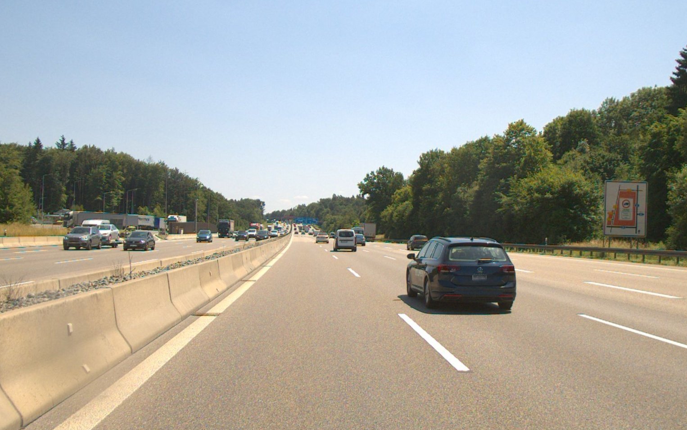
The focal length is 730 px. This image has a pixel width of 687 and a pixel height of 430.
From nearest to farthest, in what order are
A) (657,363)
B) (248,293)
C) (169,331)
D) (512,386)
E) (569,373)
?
1. (512,386)
2. (569,373)
3. (657,363)
4. (169,331)
5. (248,293)

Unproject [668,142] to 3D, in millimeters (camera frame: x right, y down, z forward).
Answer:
(32910, -7002, 74332)

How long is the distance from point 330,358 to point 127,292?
9.49 feet

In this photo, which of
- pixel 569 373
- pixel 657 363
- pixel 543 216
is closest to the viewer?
pixel 569 373

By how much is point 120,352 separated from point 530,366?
15.9ft

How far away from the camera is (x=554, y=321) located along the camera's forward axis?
43.2 ft

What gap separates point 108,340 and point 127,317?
1.05 m

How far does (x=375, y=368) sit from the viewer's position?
8.29m

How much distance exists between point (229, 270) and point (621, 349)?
13907mm

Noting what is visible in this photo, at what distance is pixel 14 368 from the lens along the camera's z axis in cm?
582

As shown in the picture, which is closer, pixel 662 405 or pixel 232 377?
pixel 662 405

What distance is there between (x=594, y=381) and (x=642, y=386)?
485 mm

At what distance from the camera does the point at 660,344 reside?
1038cm

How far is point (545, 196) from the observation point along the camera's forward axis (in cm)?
7435

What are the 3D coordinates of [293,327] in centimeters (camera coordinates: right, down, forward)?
(-83, 177, 1201)

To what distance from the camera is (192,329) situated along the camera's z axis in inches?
456

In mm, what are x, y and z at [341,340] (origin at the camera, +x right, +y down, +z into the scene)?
(-25, 1754, 10658)

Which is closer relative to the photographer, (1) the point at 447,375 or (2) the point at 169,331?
(1) the point at 447,375

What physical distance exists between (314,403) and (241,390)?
0.85 meters

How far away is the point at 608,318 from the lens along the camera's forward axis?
13529 mm

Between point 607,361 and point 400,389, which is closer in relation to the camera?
point 400,389

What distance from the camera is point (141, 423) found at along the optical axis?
19.0 ft

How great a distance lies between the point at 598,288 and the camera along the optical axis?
21.2 m
